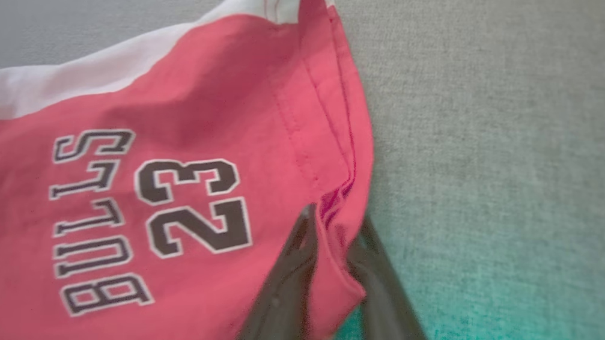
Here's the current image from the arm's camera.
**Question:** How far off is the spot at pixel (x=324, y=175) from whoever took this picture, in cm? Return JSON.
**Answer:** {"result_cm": 10.1}

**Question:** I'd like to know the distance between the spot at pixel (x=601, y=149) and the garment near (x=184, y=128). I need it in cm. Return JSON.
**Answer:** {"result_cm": 14.5}

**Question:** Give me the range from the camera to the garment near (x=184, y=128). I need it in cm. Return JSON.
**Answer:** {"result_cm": 11.0}

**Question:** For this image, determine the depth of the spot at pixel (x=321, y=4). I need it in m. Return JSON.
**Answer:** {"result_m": 0.134}

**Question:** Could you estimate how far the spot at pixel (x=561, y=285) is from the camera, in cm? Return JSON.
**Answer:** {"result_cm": 7.4}

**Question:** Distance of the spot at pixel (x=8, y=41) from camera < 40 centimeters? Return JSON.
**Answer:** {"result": true}

